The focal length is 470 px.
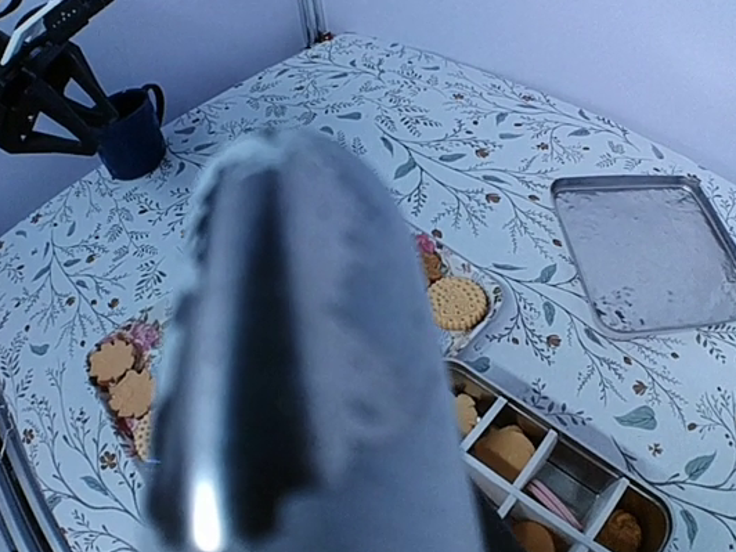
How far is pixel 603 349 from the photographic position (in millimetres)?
331

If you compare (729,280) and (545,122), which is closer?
(729,280)

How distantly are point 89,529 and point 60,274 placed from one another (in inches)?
11.04

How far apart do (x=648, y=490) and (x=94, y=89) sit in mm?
490

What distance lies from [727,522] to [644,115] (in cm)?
46.1

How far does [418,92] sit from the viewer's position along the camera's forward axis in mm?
588

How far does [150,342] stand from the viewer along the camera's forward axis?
36.8 cm

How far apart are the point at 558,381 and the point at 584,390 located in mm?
21

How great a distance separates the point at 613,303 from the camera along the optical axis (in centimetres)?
35.2

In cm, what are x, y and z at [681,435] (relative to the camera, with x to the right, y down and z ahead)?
(22.6, 11.8, 27.7)

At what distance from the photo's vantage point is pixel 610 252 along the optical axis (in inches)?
15.10

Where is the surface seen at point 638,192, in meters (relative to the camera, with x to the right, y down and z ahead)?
(0.282, -0.083, 0.430)

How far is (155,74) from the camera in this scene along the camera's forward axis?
608 mm

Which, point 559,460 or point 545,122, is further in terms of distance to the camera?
point 545,122

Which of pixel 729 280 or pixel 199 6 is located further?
pixel 199 6

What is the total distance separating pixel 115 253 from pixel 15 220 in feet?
0.838

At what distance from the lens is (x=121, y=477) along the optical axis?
29.4cm

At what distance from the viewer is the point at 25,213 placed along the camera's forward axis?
541 mm

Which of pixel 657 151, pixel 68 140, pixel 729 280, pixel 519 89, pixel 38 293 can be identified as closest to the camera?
pixel 68 140

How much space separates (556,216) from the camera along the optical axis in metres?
0.423

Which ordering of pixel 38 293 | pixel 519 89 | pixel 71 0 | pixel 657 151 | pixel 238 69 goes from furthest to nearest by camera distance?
pixel 238 69 > pixel 519 89 > pixel 657 151 > pixel 38 293 > pixel 71 0

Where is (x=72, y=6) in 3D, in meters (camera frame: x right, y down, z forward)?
(-0.208, -0.187, 0.247)

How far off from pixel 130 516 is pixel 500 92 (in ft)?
2.021
